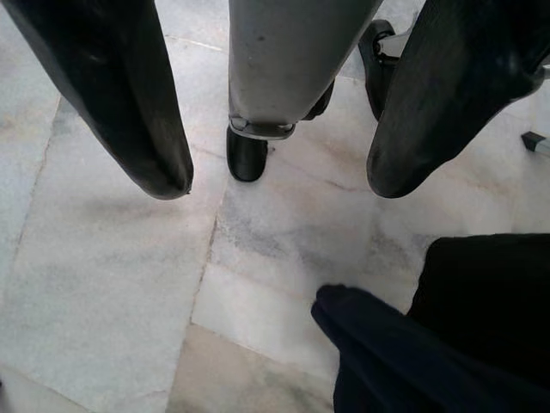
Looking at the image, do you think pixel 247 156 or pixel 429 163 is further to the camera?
pixel 247 156

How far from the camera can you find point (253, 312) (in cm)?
59.3

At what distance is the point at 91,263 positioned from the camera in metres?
0.58

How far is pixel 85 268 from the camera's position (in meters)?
0.58

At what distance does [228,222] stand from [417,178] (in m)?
0.52

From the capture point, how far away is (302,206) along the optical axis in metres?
0.60

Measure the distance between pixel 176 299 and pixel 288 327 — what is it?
199 millimetres

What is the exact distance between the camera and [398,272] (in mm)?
610

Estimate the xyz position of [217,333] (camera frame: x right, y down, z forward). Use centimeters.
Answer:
(-10.0, 20.9, 59.0)

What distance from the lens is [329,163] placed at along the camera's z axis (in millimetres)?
606

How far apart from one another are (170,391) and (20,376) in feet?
0.83

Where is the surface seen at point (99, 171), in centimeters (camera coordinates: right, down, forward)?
(-30.3, -7.0, 58.4)

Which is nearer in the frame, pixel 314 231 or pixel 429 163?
pixel 429 163

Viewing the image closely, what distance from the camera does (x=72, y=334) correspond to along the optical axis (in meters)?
0.58

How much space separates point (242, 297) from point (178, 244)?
0.14 metres

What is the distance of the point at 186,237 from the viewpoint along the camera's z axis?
591 millimetres

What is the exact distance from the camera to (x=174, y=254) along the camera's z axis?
0.59 metres

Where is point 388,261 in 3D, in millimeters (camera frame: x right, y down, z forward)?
(202, 87, 610)

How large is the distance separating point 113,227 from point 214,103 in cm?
27.5

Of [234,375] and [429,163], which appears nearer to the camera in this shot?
[429,163]

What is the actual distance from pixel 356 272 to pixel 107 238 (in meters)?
0.43
